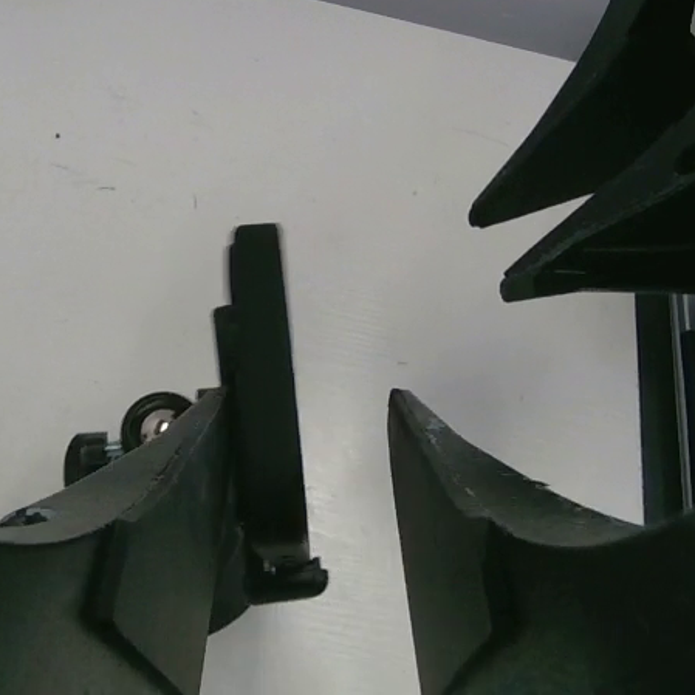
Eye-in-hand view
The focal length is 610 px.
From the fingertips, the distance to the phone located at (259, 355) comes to 2.4 cm.
